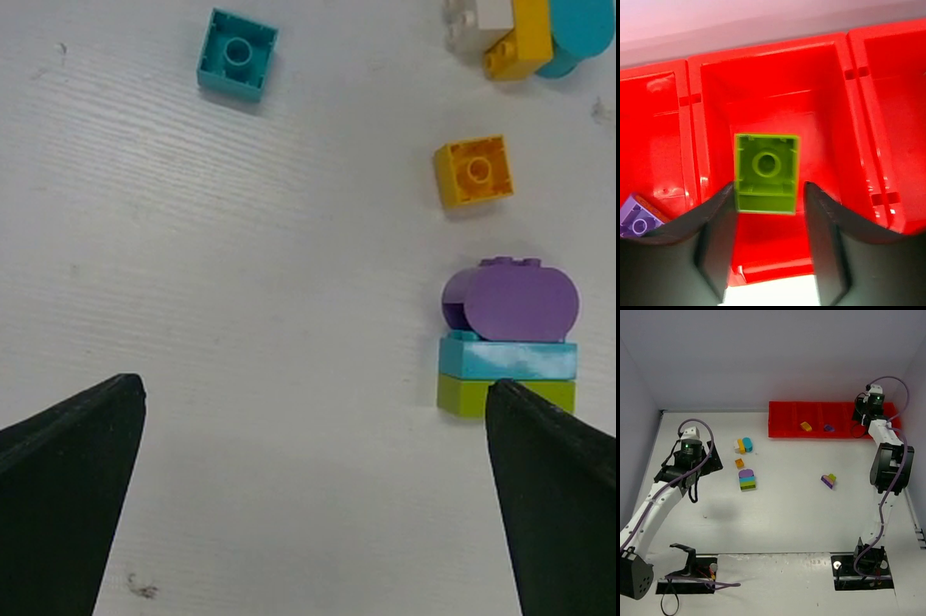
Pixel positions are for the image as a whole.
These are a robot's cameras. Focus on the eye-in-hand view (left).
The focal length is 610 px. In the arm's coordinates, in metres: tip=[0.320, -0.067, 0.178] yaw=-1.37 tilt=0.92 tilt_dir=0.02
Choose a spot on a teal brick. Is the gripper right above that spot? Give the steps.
Teal brick: at (238, 53)
Where the gripper would land: (249, 357)
Error right in the image: about -0.008 m
Error up in the image: about 0.147 m
Image right, in the arm's axes = (cos(yaw), sin(yaw)) = (cos(-1.37), sin(-1.37)) = (0.199, -0.980)
Image up, in the arm's axes = (-sin(yaw), cos(yaw)) = (0.980, 0.199)
Move = error right * image right + error up * image up = -0.008 * (0.199, -0.980) + 0.147 * (0.980, 0.199) = (0.142, 0.037) m
Goal = tip + move = (0.320, -0.067) + (0.142, 0.037) = (0.462, -0.030) m
Length of the move = sqrt(0.142^2 + 0.037^2) = 0.147 m
Lined up (within 0.02 m)? 0.147 >= 0.02, so no
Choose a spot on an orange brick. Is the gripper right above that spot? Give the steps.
Orange brick: at (475, 173)
Where the gripper would land: (249, 357)
Error right in the image: about 0.117 m
Error up in the image: about 0.097 m
Image right, in the arm's axes = (cos(yaw), sin(yaw)) = (cos(-1.37), sin(-1.37)) = (0.199, -0.980)
Image up, in the arm's axes = (-sin(yaw), cos(yaw)) = (0.980, 0.199)
Move = error right * image right + error up * image up = 0.117 * (0.199, -0.980) + 0.097 * (0.980, 0.199) = (0.118, -0.095) m
Goal = tip + move = (0.320, -0.067) + (0.118, -0.095) = (0.438, -0.162) m
Length of the move = sqrt(0.118^2 + (-0.095)^2) = 0.151 m
Lined up (within 0.02 m)? 0.151 >= 0.02, so no
